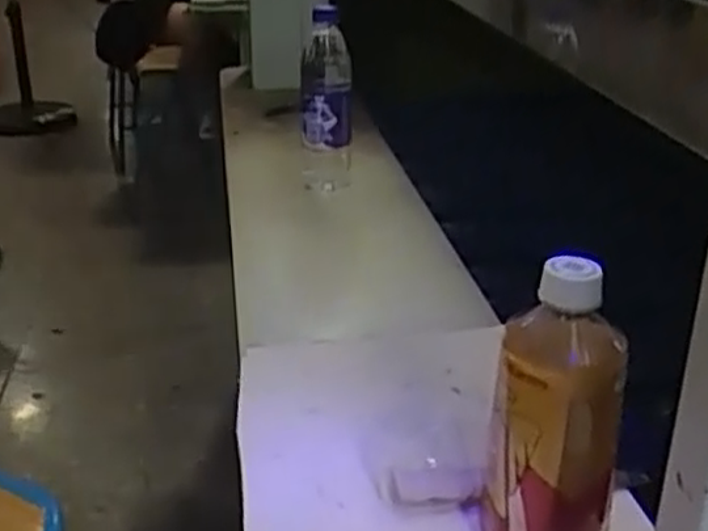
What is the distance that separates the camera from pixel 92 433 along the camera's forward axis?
1.768 m

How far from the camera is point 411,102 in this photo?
1327mm

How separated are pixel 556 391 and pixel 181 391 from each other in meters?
1.489

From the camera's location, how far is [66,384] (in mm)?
1898

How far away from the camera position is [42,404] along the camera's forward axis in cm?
185.6

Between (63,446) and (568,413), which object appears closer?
(568,413)

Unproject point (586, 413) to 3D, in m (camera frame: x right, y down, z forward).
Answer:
(0.119, 0.076, 0.466)

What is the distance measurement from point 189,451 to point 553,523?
1.266m

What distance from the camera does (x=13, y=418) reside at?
1.810 m

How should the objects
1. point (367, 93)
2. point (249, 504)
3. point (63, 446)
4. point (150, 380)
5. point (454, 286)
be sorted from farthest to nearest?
point (150, 380) → point (63, 446) → point (367, 93) → point (454, 286) → point (249, 504)

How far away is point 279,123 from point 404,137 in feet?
0.625

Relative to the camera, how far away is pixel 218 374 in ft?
6.146

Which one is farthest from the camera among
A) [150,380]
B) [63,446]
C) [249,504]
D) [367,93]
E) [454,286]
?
[150,380]

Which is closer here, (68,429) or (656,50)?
(656,50)

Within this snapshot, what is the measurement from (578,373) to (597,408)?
0.024 meters

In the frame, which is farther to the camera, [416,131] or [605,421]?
[416,131]

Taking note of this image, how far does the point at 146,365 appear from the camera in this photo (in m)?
1.969

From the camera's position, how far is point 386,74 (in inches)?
50.93

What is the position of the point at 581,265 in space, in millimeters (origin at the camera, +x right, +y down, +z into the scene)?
(118, 0, 468)

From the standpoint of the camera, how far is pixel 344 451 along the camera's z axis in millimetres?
606

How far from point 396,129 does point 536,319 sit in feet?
2.883

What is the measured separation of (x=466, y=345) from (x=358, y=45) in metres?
0.667

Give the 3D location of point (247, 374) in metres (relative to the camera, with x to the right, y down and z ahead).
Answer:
(-0.085, 0.086, 0.702)
